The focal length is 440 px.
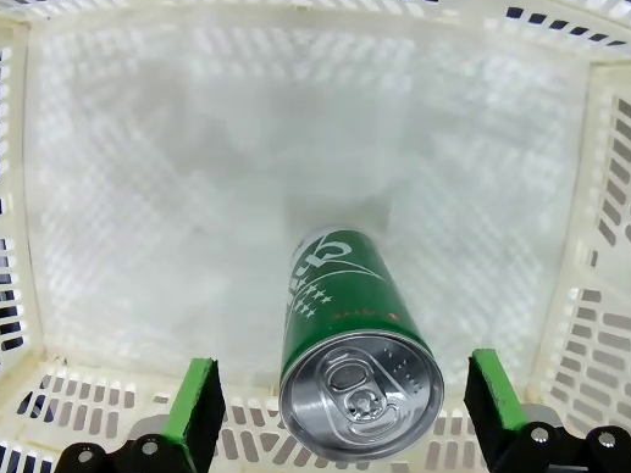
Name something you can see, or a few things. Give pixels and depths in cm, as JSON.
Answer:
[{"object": "green can", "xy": [352, 334], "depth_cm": 12.7}]

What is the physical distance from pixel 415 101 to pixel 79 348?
0.275 meters

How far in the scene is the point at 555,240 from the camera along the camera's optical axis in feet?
0.817

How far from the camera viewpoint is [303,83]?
0.751 ft

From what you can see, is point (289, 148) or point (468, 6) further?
point (289, 148)

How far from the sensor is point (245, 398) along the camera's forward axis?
271mm

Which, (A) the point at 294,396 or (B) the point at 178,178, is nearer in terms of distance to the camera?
(A) the point at 294,396

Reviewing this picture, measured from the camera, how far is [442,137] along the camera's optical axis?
0.235m

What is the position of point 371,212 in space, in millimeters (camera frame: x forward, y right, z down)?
(249, 32, -13)

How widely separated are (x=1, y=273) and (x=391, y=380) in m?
0.249

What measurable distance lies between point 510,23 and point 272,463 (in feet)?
0.841

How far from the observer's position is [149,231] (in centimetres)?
25.5

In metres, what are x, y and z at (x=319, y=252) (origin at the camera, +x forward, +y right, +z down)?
(0.196, 0.002, 0.007)

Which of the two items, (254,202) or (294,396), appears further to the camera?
(254,202)

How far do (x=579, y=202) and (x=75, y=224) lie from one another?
315 millimetres

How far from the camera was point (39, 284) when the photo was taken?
26.7cm

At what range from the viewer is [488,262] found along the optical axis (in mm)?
255

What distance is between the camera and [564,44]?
197 millimetres
